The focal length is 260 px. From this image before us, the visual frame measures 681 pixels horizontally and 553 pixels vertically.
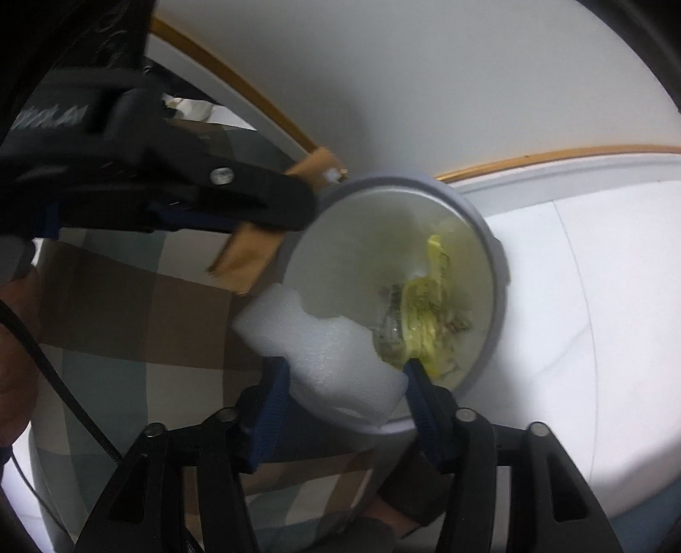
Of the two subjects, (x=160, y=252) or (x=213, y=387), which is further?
(x=213, y=387)

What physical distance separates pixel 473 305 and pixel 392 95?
160 mm

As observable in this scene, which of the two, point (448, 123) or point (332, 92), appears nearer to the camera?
point (332, 92)

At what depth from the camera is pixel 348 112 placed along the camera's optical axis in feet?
0.55

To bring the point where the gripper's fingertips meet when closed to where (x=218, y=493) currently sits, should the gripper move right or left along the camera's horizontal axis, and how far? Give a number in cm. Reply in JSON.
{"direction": "left", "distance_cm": 3.2}

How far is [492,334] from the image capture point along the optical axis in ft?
0.44

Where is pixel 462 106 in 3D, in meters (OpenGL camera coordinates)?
(0.092, 0.152, -0.155)

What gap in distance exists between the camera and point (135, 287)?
0.14 metres

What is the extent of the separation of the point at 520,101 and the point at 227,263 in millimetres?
245

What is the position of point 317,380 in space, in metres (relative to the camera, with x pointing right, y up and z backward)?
(-0.013, -0.038, -0.113)

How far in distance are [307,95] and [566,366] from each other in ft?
1.43

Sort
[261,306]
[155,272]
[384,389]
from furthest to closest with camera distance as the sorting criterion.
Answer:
[155,272] > [261,306] > [384,389]

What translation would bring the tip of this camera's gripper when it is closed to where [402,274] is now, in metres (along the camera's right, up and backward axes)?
(0.034, 0.049, -0.035)

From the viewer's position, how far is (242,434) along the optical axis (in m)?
0.07

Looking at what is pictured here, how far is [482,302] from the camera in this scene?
144 millimetres

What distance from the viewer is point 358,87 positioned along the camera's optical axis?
0.14 meters

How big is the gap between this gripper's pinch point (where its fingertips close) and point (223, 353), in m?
0.12

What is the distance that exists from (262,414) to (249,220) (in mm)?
65

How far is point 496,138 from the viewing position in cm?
18.6

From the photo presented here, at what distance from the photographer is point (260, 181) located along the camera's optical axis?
0.07 metres

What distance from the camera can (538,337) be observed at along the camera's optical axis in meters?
0.30

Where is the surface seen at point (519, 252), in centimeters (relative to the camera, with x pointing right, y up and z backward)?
(25.5, 6.2, -32.7)

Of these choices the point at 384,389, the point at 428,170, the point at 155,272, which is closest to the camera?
the point at 384,389

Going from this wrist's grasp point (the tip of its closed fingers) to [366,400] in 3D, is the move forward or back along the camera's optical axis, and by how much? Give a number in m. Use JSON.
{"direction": "back", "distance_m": 0.021}

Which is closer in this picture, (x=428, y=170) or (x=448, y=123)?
(x=448, y=123)

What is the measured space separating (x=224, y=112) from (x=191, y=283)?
132.7 centimetres

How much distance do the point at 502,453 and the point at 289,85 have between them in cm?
22.5
